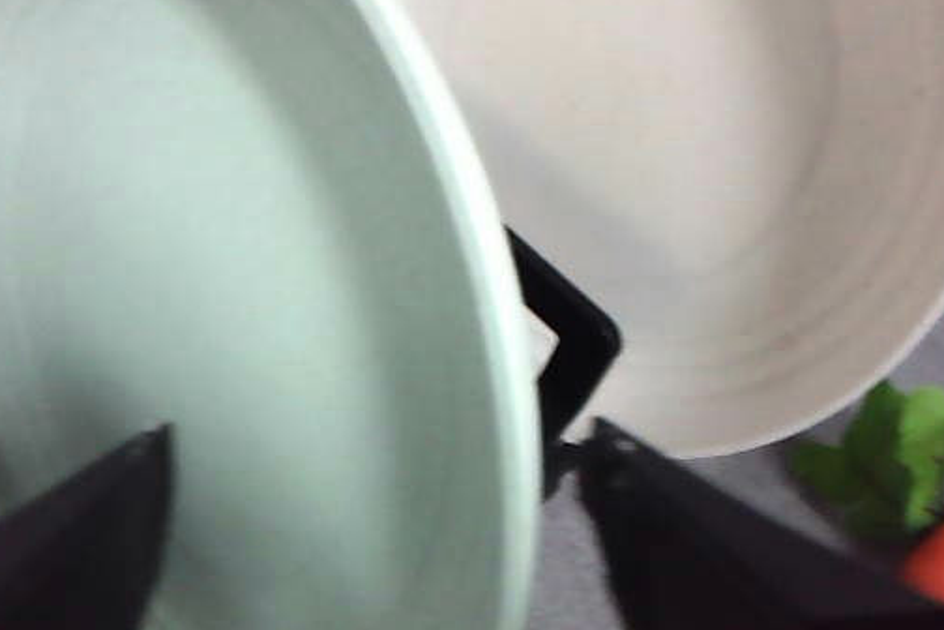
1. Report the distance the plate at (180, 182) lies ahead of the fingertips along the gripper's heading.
Around 6.0cm
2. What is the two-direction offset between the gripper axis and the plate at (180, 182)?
4.2cm to the left, then 2.7cm up
